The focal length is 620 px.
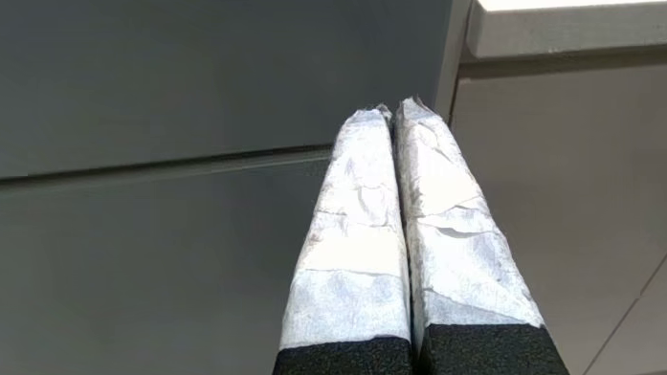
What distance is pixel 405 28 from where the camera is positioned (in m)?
0.34

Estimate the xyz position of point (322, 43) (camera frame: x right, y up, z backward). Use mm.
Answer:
(-6, 78, -336)

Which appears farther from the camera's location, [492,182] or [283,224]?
[492,182]

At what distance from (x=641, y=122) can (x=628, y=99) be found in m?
0.04

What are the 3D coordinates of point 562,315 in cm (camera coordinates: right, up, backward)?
(30.6, -17.1, -84.0)

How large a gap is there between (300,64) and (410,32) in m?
0.06

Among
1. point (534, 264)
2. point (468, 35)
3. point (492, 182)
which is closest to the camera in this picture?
point (468, 35)

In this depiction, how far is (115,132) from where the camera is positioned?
359 mm

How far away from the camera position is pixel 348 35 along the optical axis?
13.18 inches

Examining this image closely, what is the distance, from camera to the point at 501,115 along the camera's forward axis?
0.53 metres

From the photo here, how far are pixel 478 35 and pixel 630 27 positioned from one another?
0.384ft

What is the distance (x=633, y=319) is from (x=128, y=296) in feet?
2.34

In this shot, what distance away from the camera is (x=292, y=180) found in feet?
1.36

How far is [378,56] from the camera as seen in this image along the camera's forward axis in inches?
13.77

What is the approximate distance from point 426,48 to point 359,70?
4.0 cm

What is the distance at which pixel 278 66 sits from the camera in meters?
0.34

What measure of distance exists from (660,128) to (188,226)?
0.43m

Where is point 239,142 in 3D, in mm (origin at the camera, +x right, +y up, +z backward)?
(-57, 28, -381)

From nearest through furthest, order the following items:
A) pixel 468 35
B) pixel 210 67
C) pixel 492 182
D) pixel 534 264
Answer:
1. pixel 210 67
2. pixel 468 35
3. pixel 492 182
4. pixel 534 264

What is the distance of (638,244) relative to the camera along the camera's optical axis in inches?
28.76

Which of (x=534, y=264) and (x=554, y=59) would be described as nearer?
(x=554, y=59)

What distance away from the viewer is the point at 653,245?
736 millimetres
